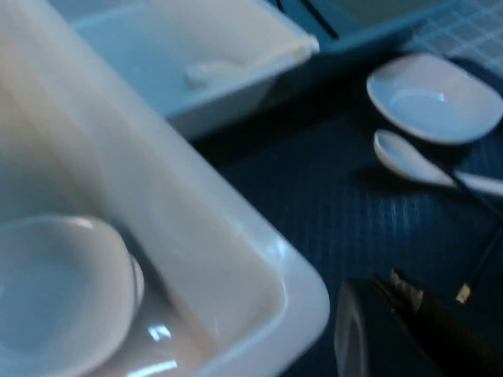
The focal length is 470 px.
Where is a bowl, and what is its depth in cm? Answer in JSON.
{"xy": [437, 102], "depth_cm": 51.2}
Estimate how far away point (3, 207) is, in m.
0.41
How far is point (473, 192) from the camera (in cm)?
44.6
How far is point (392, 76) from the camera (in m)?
0.51
